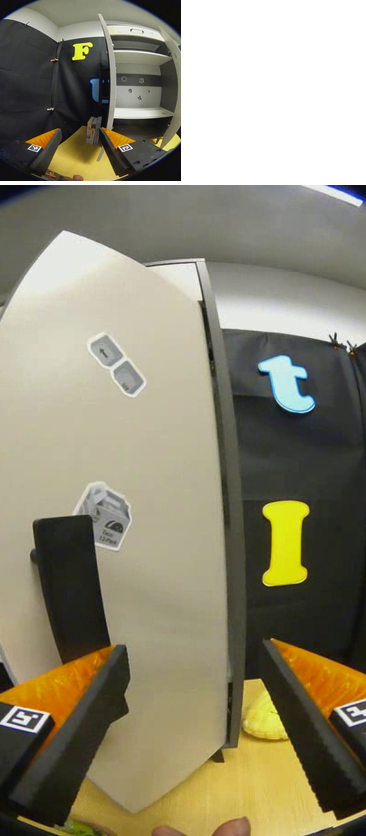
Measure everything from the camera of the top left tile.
Query: Is the point at (130, 108) further back in the scene than the point at (99, 108)?
Result: no
Query: Length of the straight line joining the point at (56, 74) and the point at (82, 70) in centimeters?
Result: 35.0 cm
Query: Straight-line distance, the point at (130, 108) to the point at (23, 68) in centimeters?
Result: 104.0 cm
